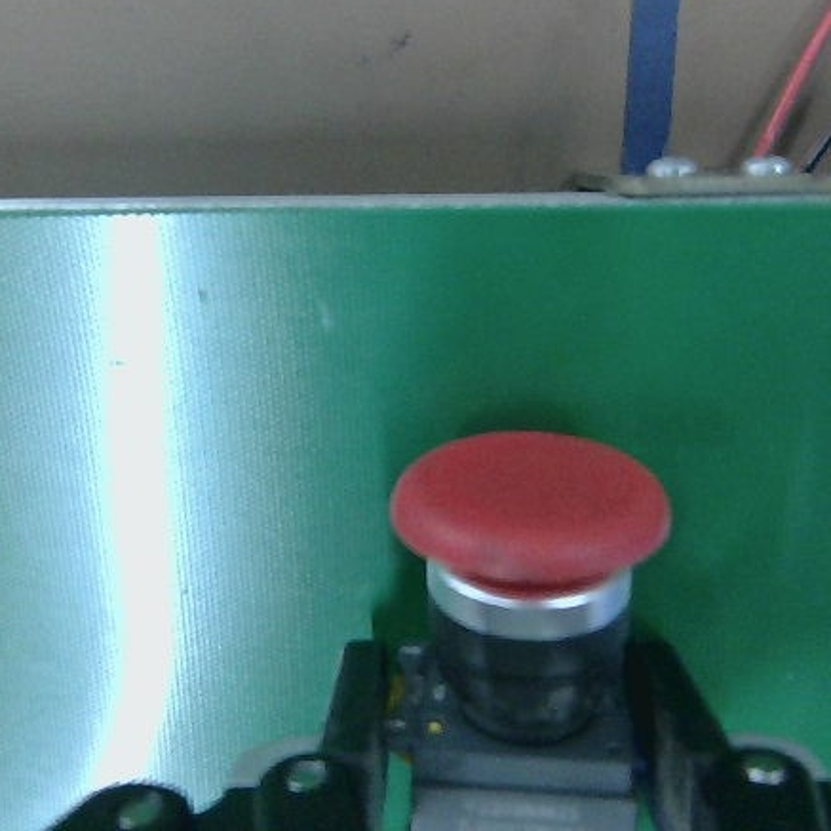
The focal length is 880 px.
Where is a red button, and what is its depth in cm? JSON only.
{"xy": [525, 512], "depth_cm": 12.2}
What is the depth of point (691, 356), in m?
0.14
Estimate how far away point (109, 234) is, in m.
0.14
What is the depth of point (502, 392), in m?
0.14
